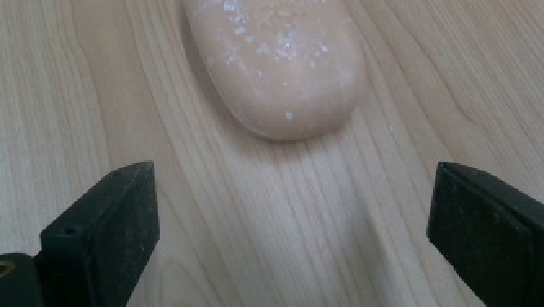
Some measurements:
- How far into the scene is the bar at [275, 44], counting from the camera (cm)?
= 11.9
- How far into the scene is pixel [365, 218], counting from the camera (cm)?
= 12.9
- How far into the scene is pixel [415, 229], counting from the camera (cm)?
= 12.9
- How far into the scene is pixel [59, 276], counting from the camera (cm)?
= 6.3
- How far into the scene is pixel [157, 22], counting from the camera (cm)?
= 15.1
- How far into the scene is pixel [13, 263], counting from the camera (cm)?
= 6.1
